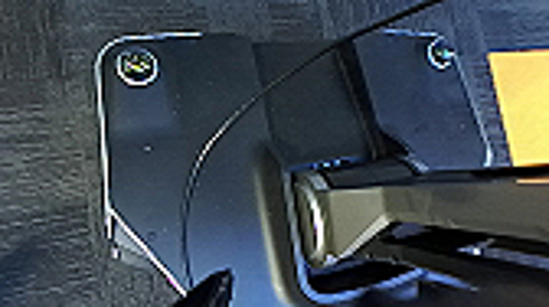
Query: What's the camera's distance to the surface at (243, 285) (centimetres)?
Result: around 36.9cm
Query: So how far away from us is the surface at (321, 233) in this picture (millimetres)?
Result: around 332mm
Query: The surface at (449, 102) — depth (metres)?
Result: around 0.550m
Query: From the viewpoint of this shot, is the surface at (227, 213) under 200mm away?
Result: no
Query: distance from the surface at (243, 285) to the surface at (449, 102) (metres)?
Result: around 0.492m
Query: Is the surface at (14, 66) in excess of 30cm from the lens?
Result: yes
